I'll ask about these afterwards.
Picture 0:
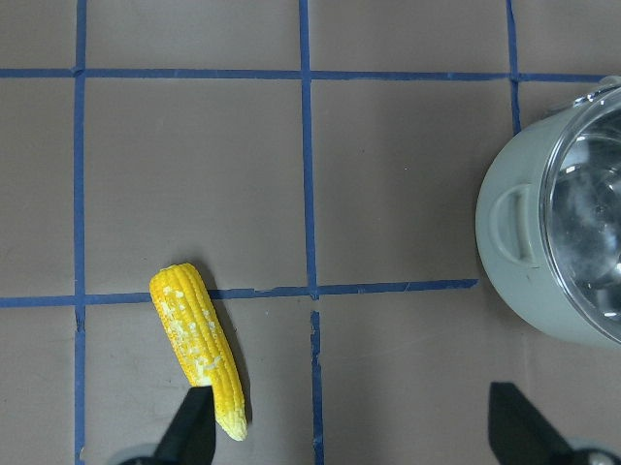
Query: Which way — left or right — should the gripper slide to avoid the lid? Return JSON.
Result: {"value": "left"}
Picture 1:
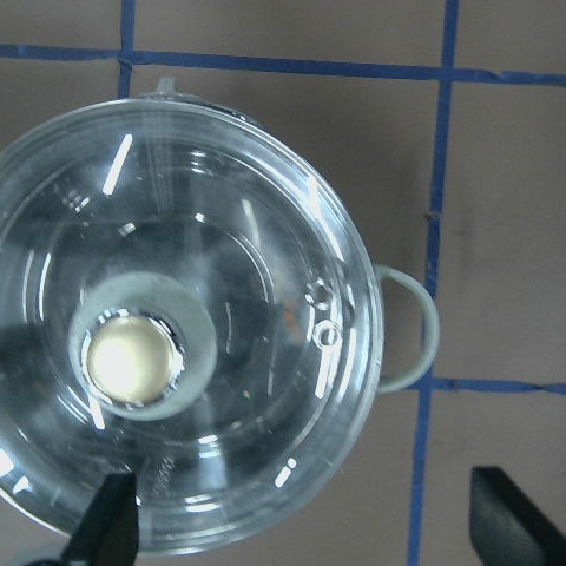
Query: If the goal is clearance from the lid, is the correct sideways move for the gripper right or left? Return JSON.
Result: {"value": "right"}
